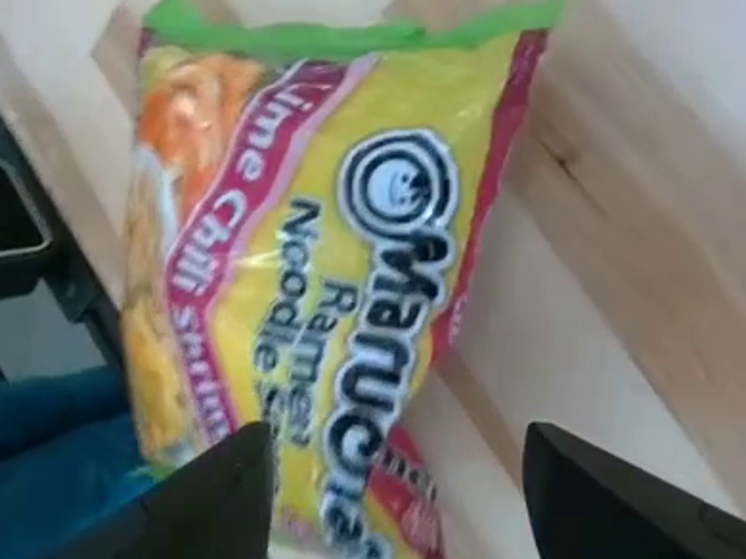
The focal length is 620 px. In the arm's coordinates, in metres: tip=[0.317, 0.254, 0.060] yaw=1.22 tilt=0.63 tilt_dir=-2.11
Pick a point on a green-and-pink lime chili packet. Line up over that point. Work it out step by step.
Green-and-pink lime chili packet: pixel (299, 265)
Where the gripper would land: (525, 370)
Gap right in the image ≈ -0.030 m
Gap up in the image ≈ 0.030 m
Image right, in the arm's axes = (cos(yaw), sin(yaw)) = (cos(1.22), sin(1.22)) = (0.344, 0.939)
Image up, in the arm's axes = (-sin(yaw), cos(yaw)) = (-0.939, 0.344)
Move = gap right * image right + gap up * image up = -0.030 * (0.344, 0.939) + 0.030 * (-0.939, 0.344) = (-0.038, -0.018) m
Goal = tip + move = (0.317, 0.254) + (-0.038, -0.018) = (0.279, 0.236) m
Length of the move = sqrt((-0.038)^2 + (-0.018)^2) = 0.042 m
Lined up before moving (within 0.02 m)? 0.042 >= 0.02, so no
